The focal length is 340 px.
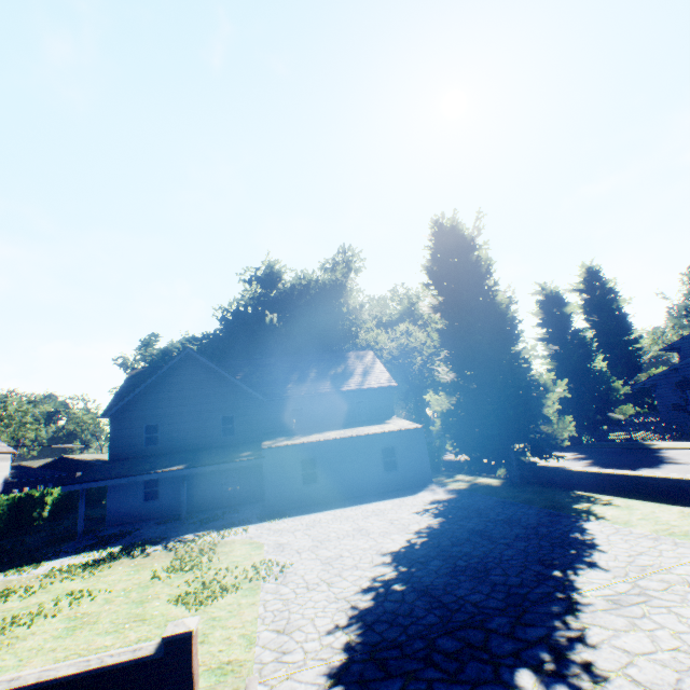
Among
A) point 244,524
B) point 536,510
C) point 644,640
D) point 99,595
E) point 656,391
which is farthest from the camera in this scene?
point 656,391

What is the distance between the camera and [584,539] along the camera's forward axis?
919 centimetres

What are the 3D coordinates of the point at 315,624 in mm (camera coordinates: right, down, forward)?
(-579, 5464, 6738)

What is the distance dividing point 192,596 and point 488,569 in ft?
24.4

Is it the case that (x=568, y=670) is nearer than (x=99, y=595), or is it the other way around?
(x=568, y=670)

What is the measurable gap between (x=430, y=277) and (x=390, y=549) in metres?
14.2

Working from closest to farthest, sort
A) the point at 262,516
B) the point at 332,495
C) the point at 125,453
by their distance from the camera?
the point at 262,516 → the point at 332,495 → the point at 125,453

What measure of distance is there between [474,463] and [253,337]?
32322 millimetres

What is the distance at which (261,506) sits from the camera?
21359 mm

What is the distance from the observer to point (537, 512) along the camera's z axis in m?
12.2

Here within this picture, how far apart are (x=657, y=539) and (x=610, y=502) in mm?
4059

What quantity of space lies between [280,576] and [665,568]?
8.86m

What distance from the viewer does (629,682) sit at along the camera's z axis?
426 cm

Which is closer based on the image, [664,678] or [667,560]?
[664,678]

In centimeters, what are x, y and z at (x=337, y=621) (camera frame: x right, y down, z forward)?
(-14, 541, 675)

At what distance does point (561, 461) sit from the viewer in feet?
75.3

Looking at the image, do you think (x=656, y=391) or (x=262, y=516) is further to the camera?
(x=656, y=391)

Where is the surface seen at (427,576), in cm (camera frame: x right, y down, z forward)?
(197, 552, 824)

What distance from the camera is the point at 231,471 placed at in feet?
79.0

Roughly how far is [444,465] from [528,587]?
2051cm

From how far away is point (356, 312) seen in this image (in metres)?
40.1

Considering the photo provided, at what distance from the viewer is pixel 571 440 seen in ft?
93.9

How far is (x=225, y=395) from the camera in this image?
25.4 meters
